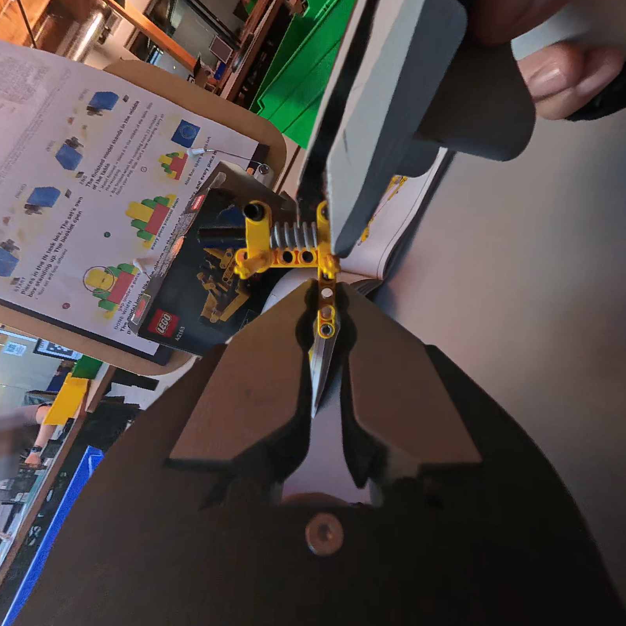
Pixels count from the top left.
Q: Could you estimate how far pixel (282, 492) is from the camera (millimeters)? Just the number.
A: 232
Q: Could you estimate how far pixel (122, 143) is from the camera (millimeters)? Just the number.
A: 376
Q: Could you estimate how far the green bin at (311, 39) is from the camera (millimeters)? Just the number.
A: 326
